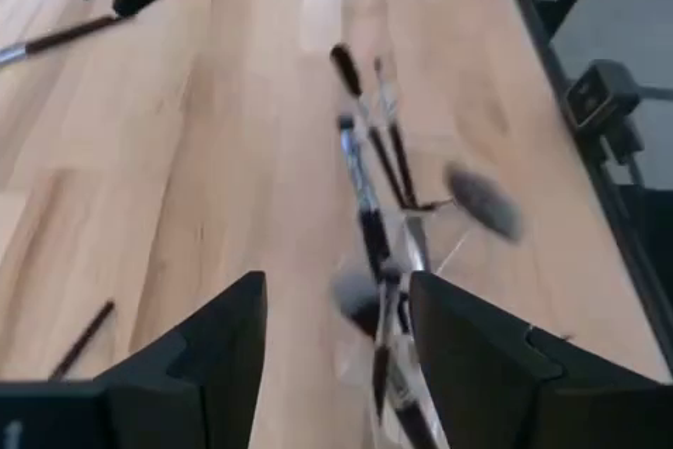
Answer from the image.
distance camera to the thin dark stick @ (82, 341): 26.7 centimeters
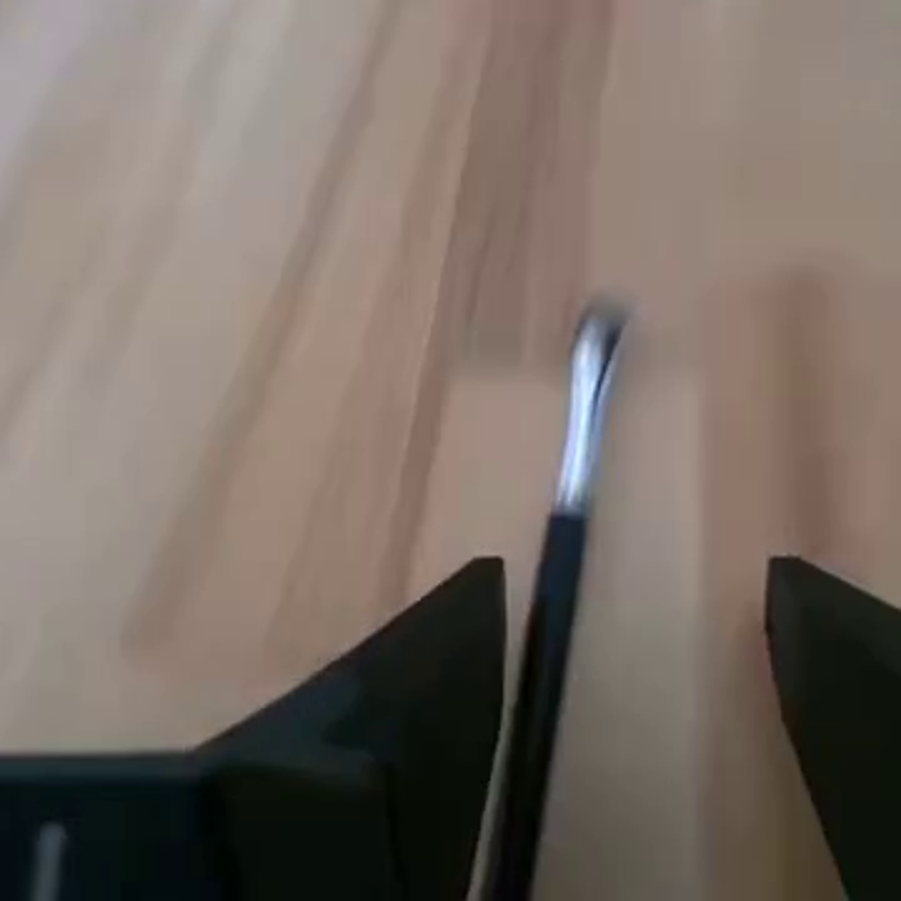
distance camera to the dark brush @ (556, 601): 11.6 centimeters
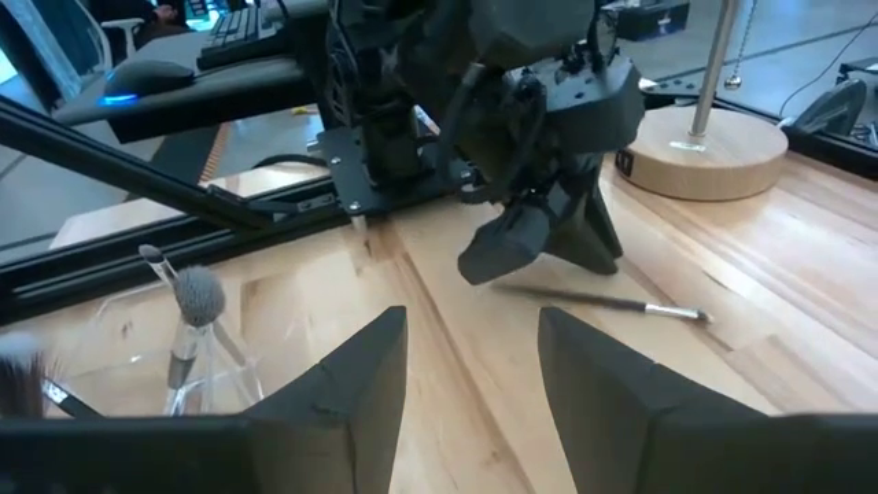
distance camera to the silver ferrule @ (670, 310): 28.9 centimeters
